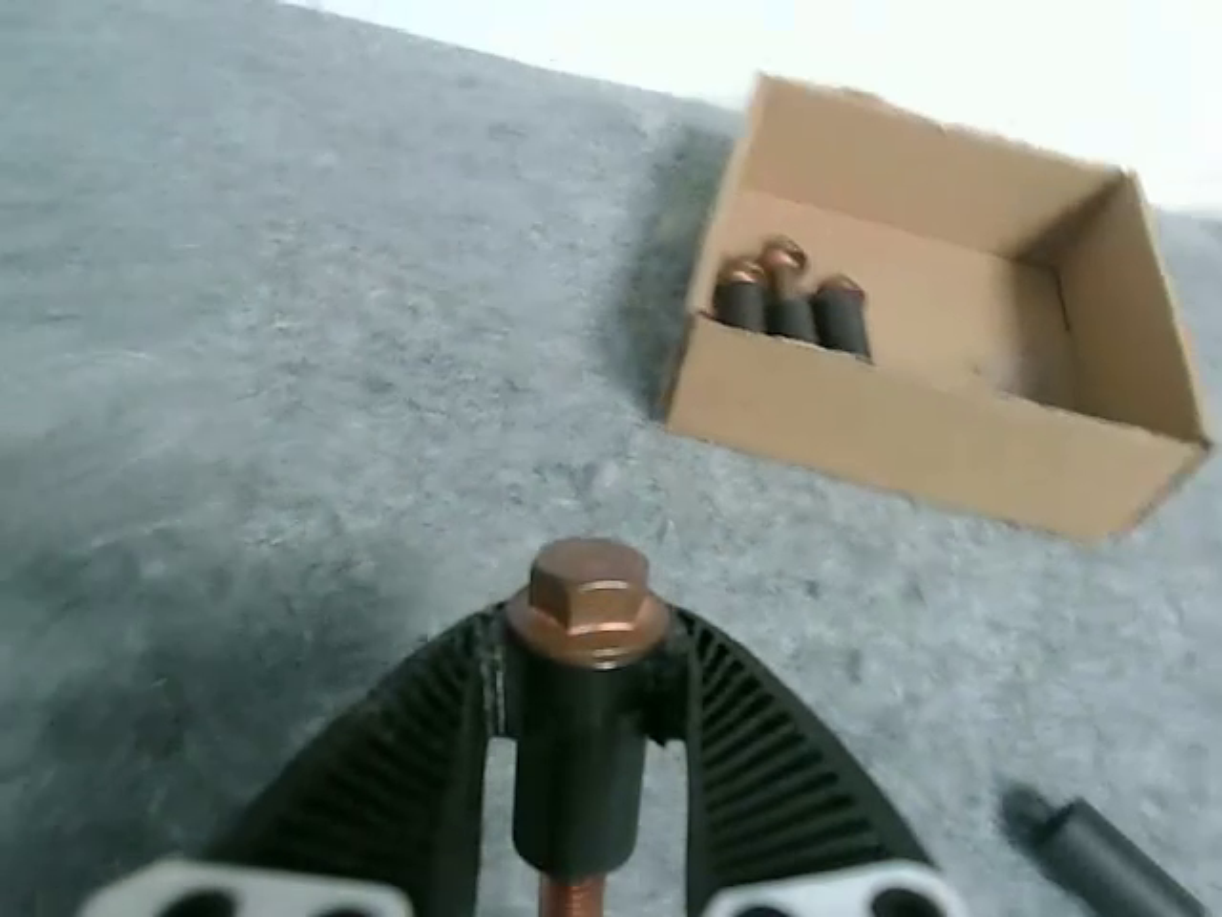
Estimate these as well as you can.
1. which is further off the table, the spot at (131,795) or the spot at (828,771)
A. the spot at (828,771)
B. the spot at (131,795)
A. the spot at (828,771)
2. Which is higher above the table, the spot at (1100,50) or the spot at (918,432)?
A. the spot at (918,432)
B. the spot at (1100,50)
B. the spot at (1100,50)
